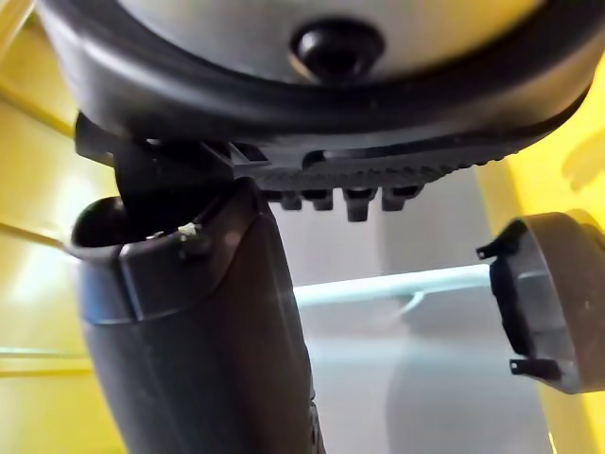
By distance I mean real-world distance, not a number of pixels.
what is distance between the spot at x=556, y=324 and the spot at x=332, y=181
8 cm
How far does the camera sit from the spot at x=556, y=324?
9 cm
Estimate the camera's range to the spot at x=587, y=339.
9 cm
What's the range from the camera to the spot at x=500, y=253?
11 cm
